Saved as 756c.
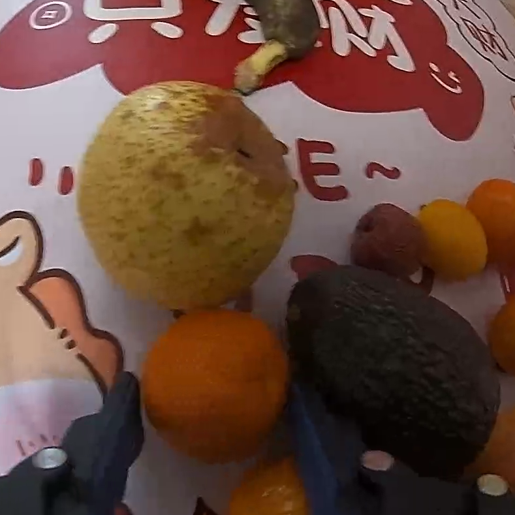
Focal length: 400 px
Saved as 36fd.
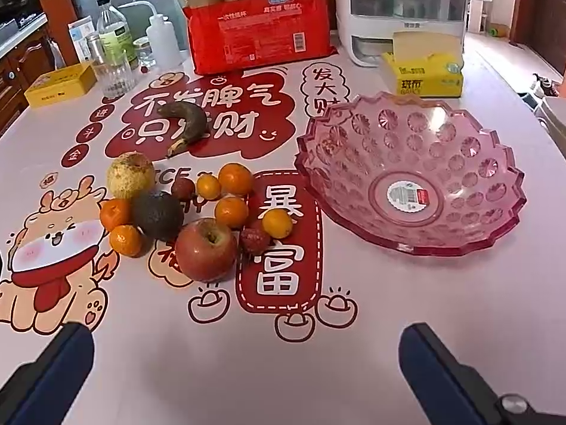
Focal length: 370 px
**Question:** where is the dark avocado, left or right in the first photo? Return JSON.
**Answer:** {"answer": "right"}

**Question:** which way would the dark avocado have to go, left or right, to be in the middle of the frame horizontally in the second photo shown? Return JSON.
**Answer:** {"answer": "right"}

